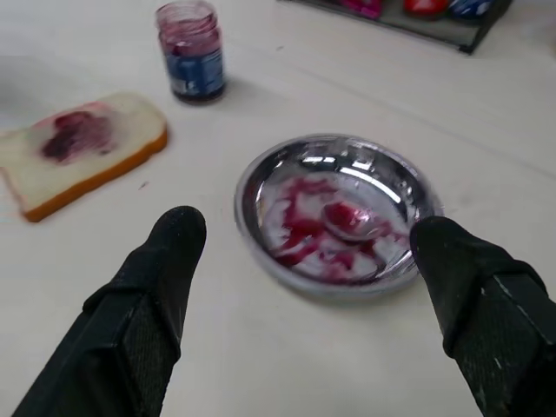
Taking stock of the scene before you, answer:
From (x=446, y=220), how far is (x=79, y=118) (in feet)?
1.060

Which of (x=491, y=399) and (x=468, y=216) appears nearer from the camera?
(x=491, y=399)

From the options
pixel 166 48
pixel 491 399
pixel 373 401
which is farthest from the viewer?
pixel 166 48

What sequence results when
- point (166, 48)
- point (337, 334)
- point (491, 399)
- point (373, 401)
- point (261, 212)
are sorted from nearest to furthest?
point (491, 399) < point (373, 401) < point (337, 334) < point (261, 212) < point (166, 48)

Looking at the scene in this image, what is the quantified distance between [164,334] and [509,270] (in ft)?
0.238

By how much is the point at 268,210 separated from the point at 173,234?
16.4 centimetres

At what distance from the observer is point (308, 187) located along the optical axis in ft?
0.863

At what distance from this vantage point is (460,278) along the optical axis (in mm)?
76

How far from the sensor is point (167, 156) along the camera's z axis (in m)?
0.296

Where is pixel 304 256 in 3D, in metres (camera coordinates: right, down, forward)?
(0.020, 0.031, 0.221)

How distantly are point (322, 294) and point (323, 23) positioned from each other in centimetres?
41.7

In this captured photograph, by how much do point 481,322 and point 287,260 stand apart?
0.153m

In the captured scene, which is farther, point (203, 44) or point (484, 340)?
point (203, 44)

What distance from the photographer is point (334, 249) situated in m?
0.224

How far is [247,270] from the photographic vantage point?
8.75 inches

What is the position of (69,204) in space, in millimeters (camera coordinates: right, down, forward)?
(-159, -3, 262)

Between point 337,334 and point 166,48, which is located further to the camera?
point 166,48

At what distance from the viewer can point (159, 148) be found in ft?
0.987

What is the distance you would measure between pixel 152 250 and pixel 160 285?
0.45 inches

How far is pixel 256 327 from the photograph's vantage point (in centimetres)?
19.7

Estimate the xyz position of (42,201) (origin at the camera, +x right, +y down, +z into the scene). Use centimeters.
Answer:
(-17.3, -0.5, 25.1)

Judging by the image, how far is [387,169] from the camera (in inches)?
10.16

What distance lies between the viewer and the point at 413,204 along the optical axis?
0.773 feet
